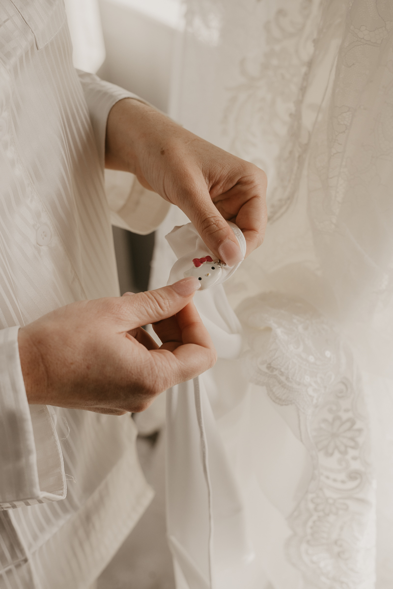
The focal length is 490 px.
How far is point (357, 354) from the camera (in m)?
0.436
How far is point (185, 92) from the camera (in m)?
0.499
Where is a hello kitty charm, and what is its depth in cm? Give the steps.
Location: (206, 271)
Opposite edges: (183, 274), (225, 265)
Apparent size = √((225 − 183)² + (274 − 265)²) = 43 px
True size ≈ 3.0 cm
Distance from the camera = focal length × true size / apparent size = 490 × 3.0 / 43 = 34.2 cm
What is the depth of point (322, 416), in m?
0.425
